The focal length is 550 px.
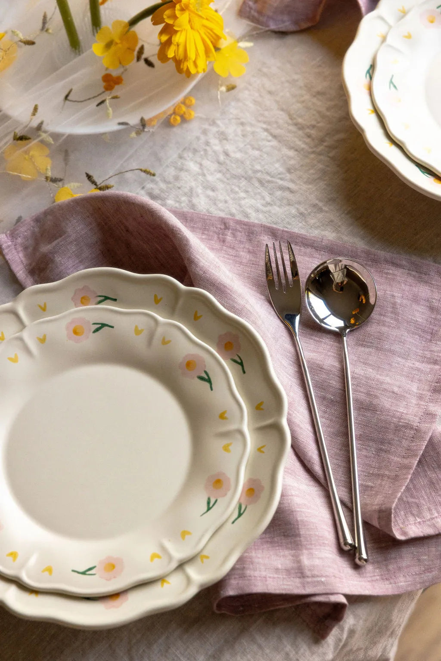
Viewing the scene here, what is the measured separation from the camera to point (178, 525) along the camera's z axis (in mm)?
450

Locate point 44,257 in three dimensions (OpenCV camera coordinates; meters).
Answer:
(-0.20, -0.08, 0.61)

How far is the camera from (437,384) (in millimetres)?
576

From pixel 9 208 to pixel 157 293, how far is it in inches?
11.3

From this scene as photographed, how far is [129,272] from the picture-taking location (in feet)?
1.78

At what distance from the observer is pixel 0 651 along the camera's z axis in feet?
1.61

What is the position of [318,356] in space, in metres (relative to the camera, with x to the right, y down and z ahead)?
(0.11, 0.03, 0.59)

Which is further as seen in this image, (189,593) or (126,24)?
(126,24)

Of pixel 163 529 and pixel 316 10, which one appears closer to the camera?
pixel 163 529

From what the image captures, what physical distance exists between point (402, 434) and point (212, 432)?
20 centimetres

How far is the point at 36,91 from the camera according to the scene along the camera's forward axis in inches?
26.8

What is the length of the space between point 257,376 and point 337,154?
0.39m

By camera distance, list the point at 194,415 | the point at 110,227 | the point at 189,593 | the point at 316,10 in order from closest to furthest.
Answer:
the point at 189,593 < the point at 194,415 < the point at 110,227 < the point at 316,10

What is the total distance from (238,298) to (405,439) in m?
0.22

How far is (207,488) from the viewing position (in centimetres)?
46

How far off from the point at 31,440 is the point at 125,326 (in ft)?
0.43

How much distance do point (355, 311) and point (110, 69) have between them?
441mm

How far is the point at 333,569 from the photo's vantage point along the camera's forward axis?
493mm

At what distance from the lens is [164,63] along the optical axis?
0.69 meters

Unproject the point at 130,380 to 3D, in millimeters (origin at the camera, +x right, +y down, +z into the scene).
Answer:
(-85, 47, 515)

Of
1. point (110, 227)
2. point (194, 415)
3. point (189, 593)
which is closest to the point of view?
point (189, 593)

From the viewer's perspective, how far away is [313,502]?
520mm

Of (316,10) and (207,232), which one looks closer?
(207,232)
